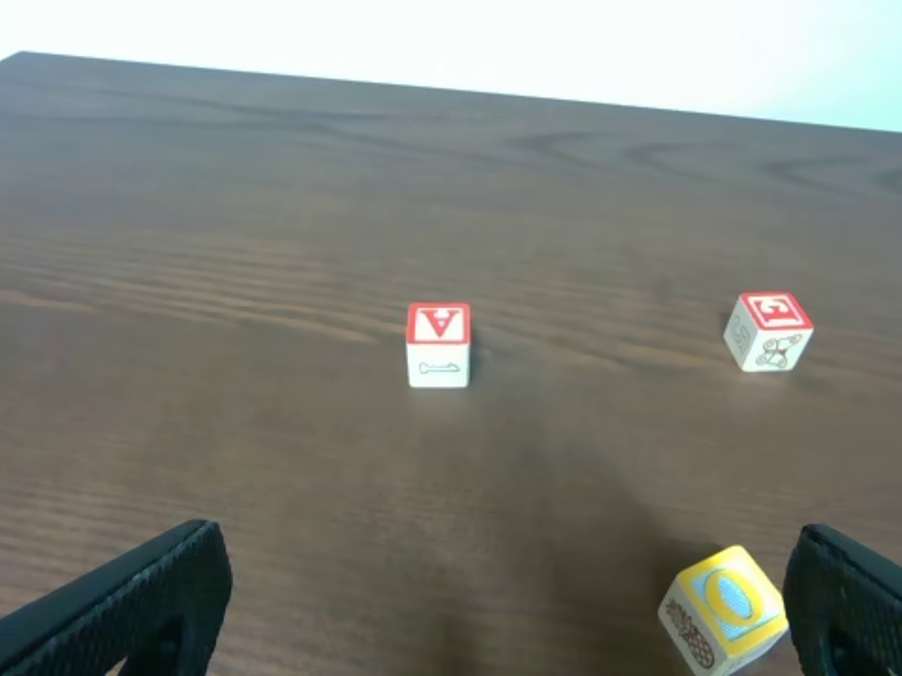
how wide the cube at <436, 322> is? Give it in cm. 2.9 centimetres
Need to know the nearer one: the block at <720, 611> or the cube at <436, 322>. I'd say the block.
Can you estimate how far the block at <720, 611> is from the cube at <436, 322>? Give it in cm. About 17.3 centimetres, straight-line.
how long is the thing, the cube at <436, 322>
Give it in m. Around 0.042 metres long.
